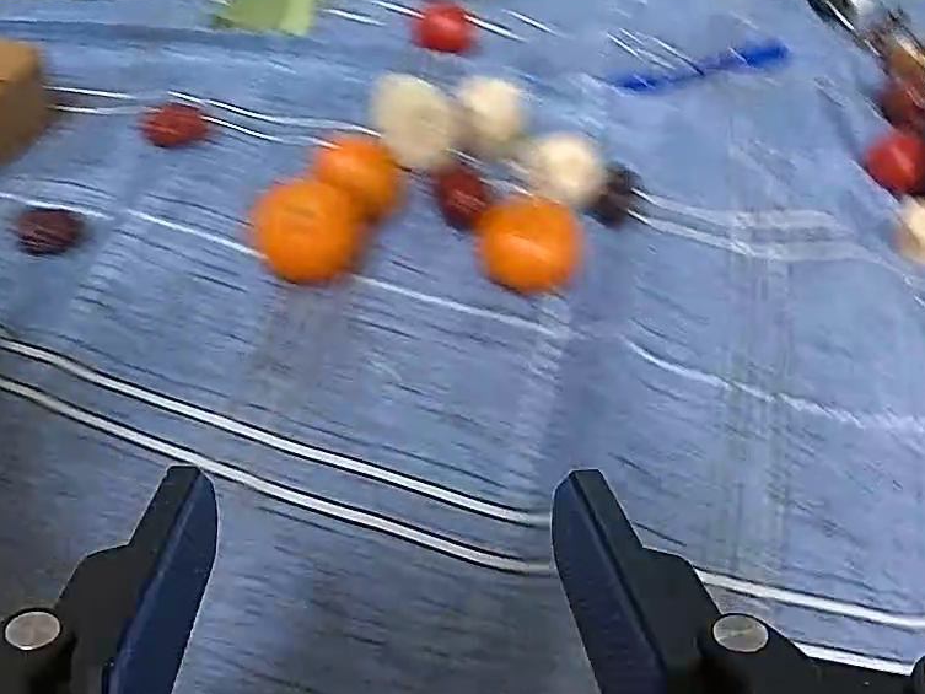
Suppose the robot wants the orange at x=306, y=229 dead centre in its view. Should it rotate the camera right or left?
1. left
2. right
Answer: 1
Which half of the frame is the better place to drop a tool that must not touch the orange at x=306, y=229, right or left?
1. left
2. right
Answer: 2
